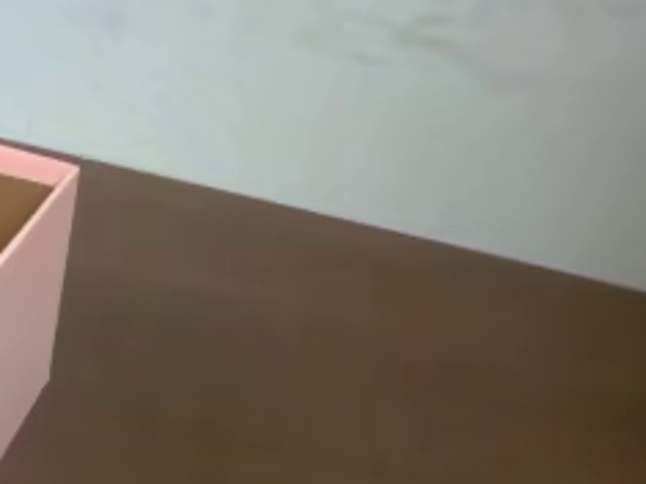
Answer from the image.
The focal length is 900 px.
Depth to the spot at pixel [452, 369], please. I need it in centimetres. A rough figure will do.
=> about 50 cm
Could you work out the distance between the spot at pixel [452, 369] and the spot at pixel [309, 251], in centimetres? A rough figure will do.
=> about 13 cm
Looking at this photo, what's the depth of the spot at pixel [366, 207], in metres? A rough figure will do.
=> about 0.65 m
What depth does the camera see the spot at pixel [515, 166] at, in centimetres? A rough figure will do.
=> about 64 cm
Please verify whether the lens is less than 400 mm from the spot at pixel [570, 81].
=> no
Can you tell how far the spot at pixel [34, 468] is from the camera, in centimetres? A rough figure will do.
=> about 34 cm
